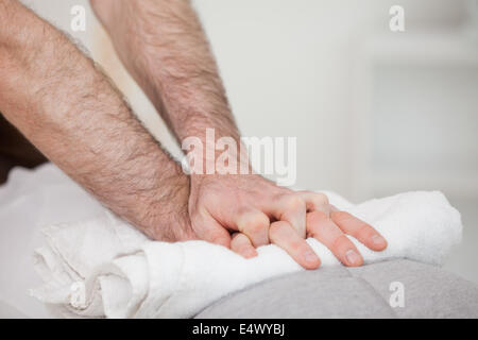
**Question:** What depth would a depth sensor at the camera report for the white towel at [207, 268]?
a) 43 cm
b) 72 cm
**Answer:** b) 72 cm

